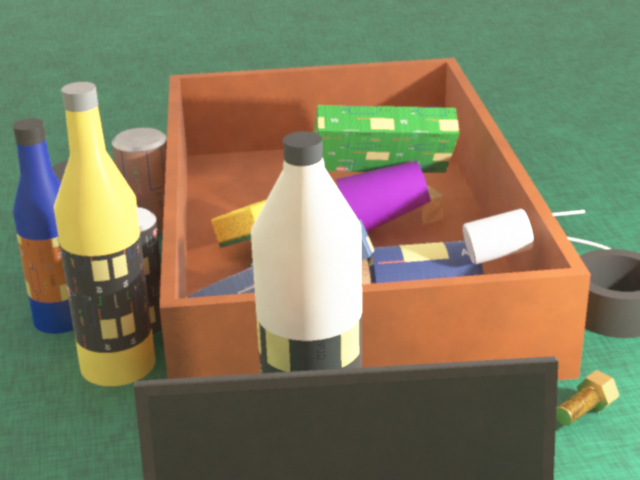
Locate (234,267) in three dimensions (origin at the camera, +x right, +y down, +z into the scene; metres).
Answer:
(-0.100, 0.032, 1.274)

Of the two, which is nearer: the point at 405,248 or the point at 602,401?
the point at 602,401

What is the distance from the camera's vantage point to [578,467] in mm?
960

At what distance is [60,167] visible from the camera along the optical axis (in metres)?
1.25

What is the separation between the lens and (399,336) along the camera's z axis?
3.368 feet

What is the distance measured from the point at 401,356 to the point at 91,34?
1238 millimetres

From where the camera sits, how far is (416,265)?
3.672ft

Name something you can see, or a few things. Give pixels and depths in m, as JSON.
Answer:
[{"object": "cup", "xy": [384, 193], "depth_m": 1.285}, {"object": "can", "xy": [143, 167], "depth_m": 1.301}]

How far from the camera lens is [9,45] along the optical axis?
6.584 feet

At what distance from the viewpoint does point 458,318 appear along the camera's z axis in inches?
40.30

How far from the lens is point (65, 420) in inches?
40.83

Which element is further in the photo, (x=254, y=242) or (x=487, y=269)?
(x=487, y=269)

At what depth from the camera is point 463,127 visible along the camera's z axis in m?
1.45

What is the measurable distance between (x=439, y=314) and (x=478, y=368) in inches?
9.74

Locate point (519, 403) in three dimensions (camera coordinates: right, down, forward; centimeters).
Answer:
(14.4, 11.8, 78.3)

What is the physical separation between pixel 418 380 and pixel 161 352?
1.409 feet

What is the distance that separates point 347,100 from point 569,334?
60.3cm

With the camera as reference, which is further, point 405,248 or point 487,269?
point 487,269
